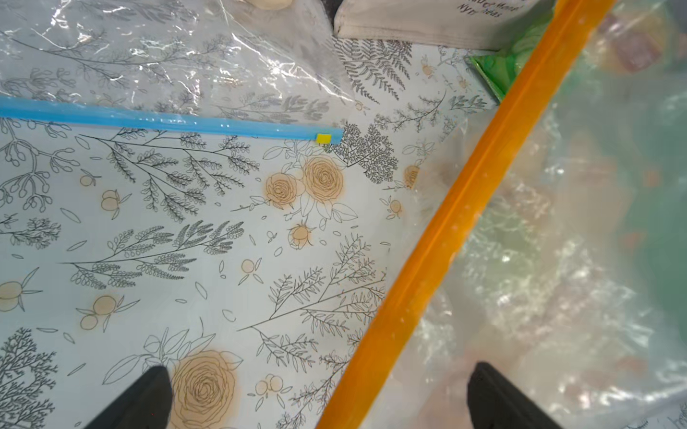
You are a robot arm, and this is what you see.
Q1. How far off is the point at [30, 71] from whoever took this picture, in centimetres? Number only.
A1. 19.5

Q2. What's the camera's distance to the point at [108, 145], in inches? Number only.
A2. 8.2

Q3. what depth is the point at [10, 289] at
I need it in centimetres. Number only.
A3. 16.8

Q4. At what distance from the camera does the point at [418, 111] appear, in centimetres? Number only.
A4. 37.0

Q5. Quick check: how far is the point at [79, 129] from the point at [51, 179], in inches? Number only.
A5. 1.4

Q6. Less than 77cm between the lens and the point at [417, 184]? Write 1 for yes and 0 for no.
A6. 1

